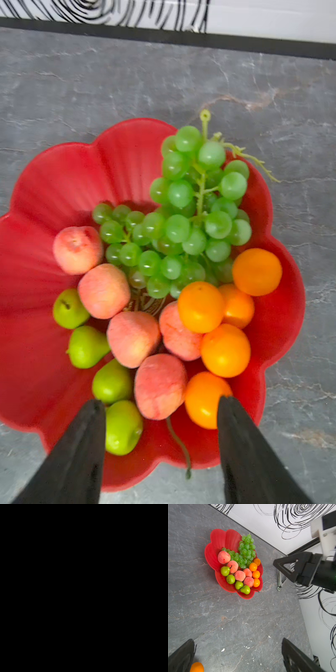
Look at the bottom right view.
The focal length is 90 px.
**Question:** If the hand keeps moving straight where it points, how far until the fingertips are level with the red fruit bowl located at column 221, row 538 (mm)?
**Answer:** 313 millimeters

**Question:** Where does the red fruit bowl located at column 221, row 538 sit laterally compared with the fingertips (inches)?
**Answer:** Left 2.4 inches

